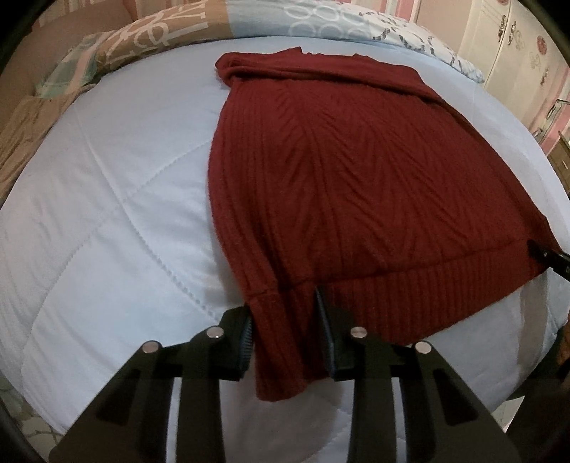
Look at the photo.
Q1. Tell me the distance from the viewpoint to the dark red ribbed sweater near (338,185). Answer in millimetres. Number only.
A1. 150

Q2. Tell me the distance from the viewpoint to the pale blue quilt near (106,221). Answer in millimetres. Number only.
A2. 141

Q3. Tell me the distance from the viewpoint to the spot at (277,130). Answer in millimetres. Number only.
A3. 181

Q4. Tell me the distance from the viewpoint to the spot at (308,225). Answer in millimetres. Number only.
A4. 130

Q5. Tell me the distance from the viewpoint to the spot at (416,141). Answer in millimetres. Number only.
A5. 195

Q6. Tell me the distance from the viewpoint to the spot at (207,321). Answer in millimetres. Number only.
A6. 114

